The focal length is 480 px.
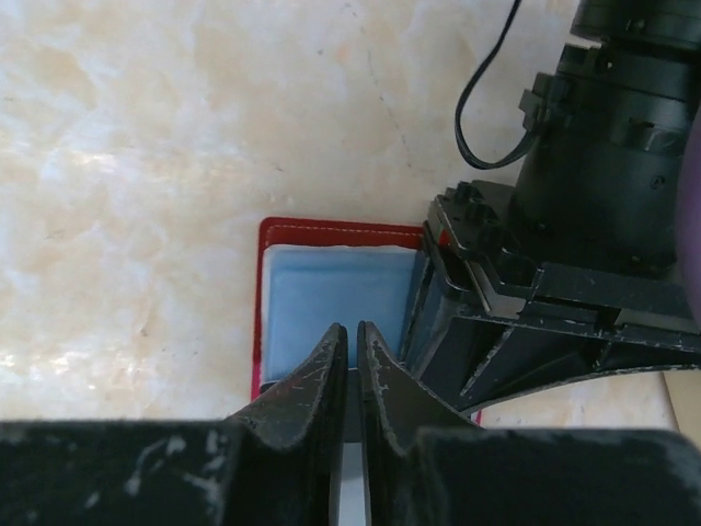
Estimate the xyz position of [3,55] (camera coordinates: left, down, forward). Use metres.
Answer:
(0.119, -0.071, 0.165)

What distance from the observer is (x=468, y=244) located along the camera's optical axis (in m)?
0.14

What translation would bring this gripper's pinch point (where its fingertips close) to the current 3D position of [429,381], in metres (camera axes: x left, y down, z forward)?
(-0.028, 0.022, 0.023)

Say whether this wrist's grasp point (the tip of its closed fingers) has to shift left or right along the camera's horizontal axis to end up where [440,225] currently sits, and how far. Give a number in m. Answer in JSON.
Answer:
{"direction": "right", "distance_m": 0.031}

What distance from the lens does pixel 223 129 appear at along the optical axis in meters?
0.18

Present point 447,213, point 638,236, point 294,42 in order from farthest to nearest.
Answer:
point 294,42, point 447,213, point 638,236

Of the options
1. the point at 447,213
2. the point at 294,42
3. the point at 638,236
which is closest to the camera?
the point at 638,236

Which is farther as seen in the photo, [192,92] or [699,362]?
[192,92]

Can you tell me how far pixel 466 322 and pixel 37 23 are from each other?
0.591 feet

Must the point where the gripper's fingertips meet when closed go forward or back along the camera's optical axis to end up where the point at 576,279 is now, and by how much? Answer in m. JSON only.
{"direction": "back", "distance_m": 0.024}

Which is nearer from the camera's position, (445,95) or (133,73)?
(133,73)

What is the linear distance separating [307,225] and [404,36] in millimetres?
87

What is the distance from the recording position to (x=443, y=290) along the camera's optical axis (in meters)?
0.14

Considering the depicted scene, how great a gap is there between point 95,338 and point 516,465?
18.5 cm

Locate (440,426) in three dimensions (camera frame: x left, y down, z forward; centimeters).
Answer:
(-1.4, 2.5, 7.0)

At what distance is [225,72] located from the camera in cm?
18.0

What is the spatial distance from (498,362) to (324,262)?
7.5cm

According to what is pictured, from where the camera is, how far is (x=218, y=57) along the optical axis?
179 mm

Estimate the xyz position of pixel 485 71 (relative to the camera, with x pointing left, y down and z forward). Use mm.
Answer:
(-58, -82, 201)

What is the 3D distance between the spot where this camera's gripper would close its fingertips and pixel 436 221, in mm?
53

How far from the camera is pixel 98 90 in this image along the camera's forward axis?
6.78 inches

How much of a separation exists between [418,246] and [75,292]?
0.439 feet

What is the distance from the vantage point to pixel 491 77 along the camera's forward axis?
7.94 inches

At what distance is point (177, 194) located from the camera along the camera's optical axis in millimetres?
182

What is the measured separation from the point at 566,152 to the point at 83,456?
0.446ft

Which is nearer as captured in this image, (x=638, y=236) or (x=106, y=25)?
(x=638, y=236)

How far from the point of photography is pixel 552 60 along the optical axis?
20.6cm
